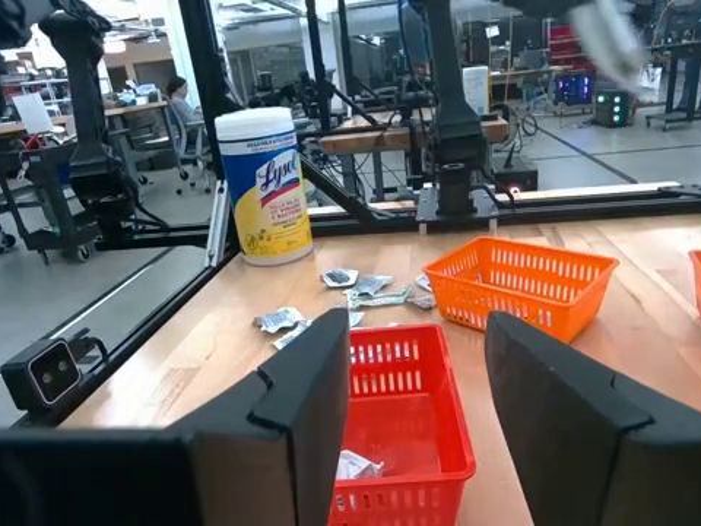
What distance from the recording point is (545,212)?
813mm

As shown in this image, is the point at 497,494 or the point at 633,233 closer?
the point at 497,494

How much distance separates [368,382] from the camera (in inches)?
15.50

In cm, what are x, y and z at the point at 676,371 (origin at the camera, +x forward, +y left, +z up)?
(39.0, -28.0, -9.3)

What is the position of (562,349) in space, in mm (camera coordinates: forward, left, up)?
(80, -37, -15)

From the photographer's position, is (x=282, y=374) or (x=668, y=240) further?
(x=668, y=240)

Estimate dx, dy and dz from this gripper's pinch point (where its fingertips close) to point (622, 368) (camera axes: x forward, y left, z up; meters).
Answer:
(0.293, -0.223, -0.074)

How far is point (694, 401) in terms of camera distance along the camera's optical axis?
353mm

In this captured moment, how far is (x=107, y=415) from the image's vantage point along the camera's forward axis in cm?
43.5

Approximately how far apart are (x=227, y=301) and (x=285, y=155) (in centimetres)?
22.7

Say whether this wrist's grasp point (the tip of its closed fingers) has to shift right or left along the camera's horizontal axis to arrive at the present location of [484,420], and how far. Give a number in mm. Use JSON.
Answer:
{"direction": "right", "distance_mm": 93}

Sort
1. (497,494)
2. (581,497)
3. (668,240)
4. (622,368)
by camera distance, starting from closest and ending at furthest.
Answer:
(581,497), (497,494), (622,368), (668,240)

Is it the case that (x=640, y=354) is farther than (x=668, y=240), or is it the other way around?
(x=668, y=240)

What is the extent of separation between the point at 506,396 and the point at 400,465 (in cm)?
27.3

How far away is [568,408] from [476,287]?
403mm

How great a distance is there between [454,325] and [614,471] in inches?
18.40

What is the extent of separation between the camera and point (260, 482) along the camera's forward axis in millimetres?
52

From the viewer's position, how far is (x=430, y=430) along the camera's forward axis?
0.363m

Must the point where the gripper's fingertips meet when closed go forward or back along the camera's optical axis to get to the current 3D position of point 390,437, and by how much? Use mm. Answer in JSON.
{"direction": "forward", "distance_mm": 251}

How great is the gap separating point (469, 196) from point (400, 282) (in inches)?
8.83

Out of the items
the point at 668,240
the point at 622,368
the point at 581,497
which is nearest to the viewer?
the point at 581,497

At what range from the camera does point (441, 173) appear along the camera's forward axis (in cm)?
73.5

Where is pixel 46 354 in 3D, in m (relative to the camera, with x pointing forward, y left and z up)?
(0.434, 0.273, -0.082)

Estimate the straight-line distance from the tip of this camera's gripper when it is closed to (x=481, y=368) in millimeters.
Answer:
353

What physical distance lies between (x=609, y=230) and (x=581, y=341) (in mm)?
356

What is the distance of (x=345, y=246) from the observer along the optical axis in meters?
0.803

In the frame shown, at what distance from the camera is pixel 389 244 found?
784 mm
